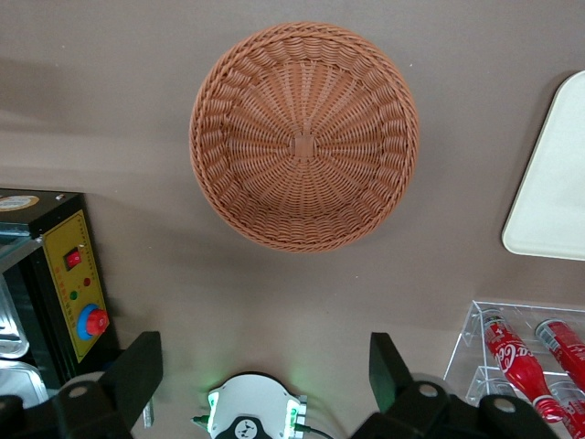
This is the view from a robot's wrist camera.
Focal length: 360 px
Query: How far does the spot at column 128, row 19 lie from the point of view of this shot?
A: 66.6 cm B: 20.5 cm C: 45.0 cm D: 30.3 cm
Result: C
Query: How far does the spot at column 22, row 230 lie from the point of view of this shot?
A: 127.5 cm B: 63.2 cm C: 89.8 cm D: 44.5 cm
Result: D
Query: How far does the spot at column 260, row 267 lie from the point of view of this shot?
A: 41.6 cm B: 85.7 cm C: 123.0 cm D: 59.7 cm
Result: D
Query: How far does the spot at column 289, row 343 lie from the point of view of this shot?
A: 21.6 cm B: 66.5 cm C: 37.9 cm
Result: B
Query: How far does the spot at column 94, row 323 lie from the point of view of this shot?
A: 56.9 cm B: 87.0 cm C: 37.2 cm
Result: A
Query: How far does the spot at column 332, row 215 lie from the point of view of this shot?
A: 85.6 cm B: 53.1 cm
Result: B
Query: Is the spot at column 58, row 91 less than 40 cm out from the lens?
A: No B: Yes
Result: A
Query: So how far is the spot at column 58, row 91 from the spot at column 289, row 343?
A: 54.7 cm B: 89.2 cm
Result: A
